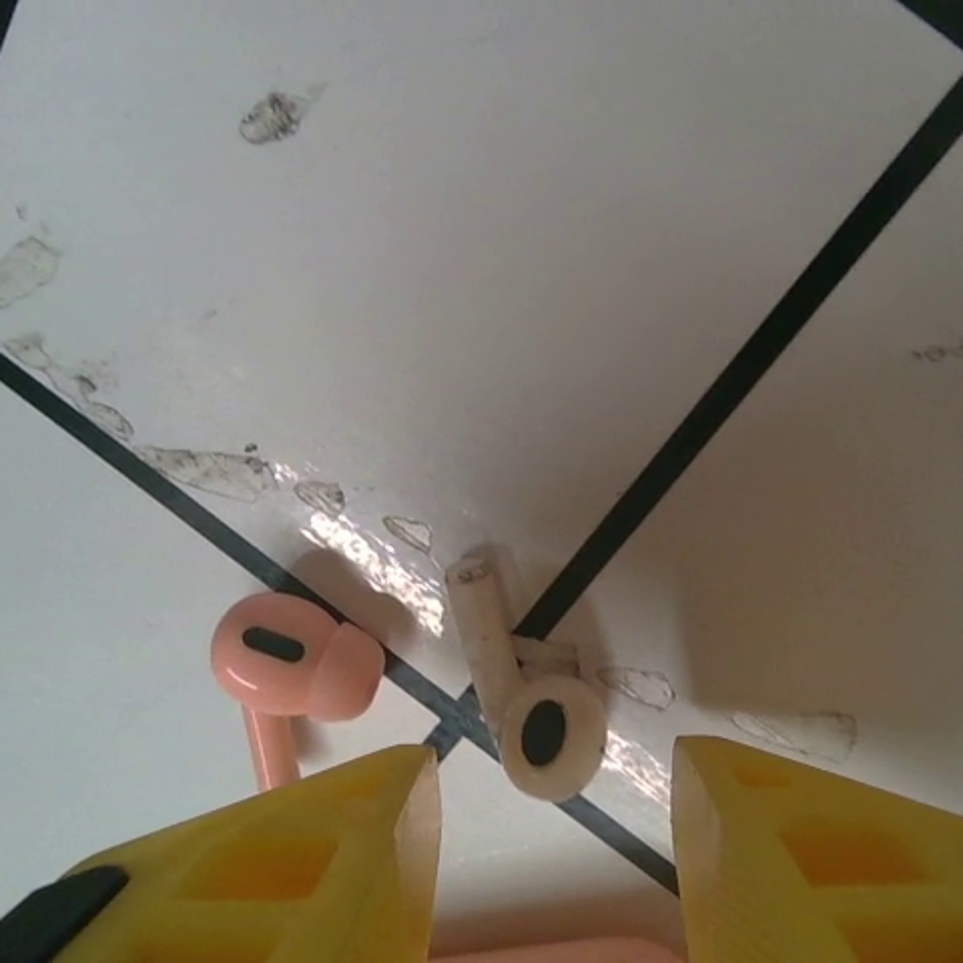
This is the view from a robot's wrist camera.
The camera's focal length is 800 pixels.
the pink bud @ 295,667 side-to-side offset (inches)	left by 1.3
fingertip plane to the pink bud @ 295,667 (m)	0.011
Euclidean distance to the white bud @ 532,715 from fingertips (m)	0.008
